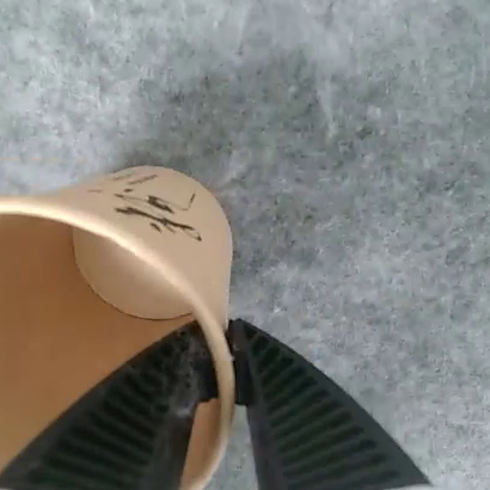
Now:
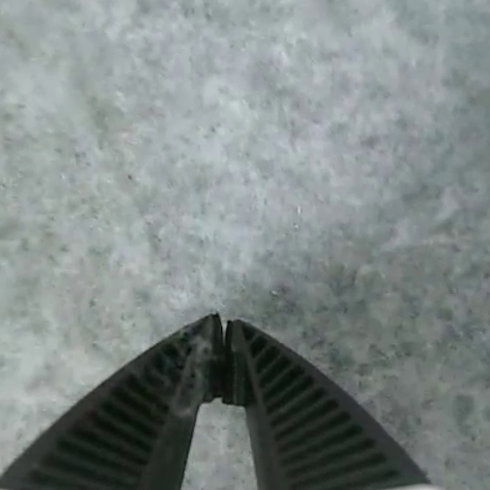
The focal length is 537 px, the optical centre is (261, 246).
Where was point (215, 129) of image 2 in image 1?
[28, 82]
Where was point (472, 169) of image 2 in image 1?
[269, 128]
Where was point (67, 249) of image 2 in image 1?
out of view
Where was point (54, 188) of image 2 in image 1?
out of view
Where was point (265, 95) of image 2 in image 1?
[75, 48]
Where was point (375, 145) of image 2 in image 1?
[181, 102]
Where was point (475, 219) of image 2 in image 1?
[268, 174]
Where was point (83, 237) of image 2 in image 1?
out of view
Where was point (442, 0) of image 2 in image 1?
out of view
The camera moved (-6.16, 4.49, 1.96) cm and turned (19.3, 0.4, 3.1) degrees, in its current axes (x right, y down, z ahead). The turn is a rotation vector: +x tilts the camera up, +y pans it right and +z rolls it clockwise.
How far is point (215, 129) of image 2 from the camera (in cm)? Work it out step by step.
In image 1: (28, 82)
Lens distortion: small
With the camera's turn undone = (28, 82) rotated by (-19.3, -0.4, -3.1) degrees = (29, 280)
Parallax in x = 29 - 215 = -186 px
Pixels from centre = 29 - 261 = -232 px
Depth = (focal length * move right - pixels from centre * move ahead) / parallax = (537 * (-6.16) - (-232) * 1.96) / (-186) = (-3307.92 - (-454.72)) / (-186) = -2853.2 / (-186) = 15.3 cm
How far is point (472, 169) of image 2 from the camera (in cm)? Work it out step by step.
In image 1: (269, 128)
Lens distortion: small
With the camera's turn undone = (269, 128) rotated by (-19.3, -0.4, -3.1) degrees = (264, 311)
Parallax in x = 264 - 472 = -208 px
Pixels from centre = 264 - 261 = 3 px
Depth = (focal length * move right - pixels from centre * move ahead) / parallax = (537 * (-6.16) - 3 * 1.96) / (-208) = (-3307.92 - 5.88) / (-208) = -3313.8 / (-208) = 15.9 cm
